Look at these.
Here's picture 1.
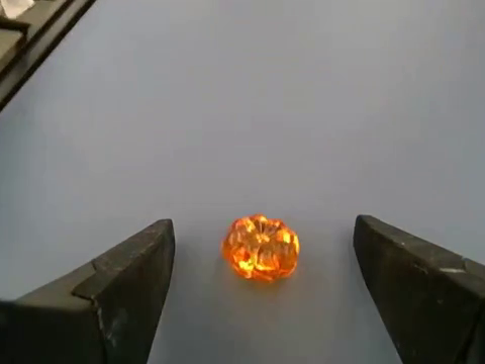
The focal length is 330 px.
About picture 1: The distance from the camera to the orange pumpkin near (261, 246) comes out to 10.1 cm.
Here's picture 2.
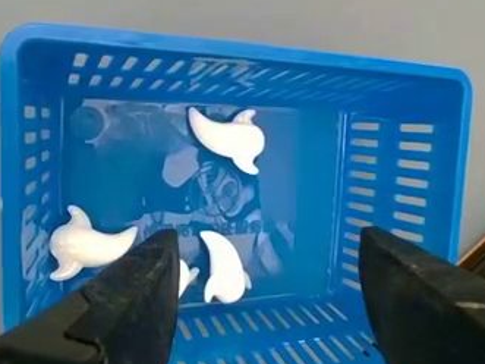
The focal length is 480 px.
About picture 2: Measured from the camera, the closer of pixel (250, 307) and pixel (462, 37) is pixel (250, 307).
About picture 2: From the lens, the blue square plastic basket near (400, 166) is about 19.5 cm away.
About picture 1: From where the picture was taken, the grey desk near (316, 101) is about 14.8 cm away.
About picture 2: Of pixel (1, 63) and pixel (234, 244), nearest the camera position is pixel (1, 63).
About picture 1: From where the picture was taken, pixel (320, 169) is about 12.9 cm away.
